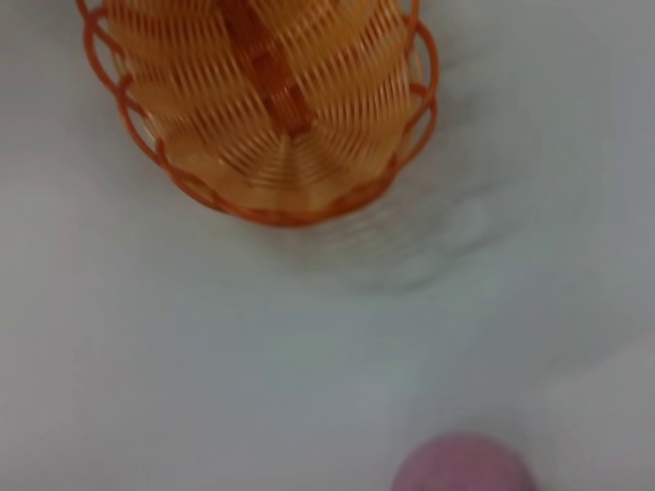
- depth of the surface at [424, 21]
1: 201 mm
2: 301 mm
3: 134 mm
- 2
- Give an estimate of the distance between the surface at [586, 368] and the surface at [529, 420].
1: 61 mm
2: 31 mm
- 2
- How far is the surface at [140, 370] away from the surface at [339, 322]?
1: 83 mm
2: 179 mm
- 1
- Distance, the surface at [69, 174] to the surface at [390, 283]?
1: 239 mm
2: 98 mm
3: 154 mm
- 3
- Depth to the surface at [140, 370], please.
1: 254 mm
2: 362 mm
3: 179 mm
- 1
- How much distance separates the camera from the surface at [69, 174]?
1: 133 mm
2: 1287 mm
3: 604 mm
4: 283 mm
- 4
